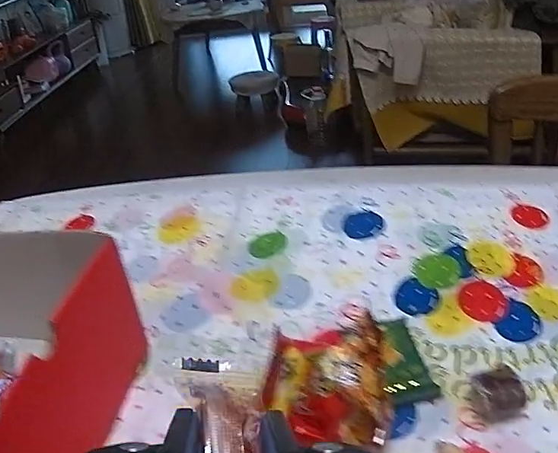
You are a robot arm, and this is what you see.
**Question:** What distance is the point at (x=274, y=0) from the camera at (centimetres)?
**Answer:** 403.0 cm

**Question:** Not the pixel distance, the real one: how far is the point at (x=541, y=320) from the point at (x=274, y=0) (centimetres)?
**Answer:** 402.8 cm

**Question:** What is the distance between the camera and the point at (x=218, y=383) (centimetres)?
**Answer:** 15.0 cm

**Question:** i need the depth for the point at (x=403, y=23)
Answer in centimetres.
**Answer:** 192.0 cm

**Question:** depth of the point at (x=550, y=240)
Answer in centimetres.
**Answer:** 50.7 cm

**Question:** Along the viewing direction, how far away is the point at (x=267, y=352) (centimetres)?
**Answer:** 42.2 cm

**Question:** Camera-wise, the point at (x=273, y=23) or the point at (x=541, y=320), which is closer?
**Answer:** The point at (x=541, y=320)

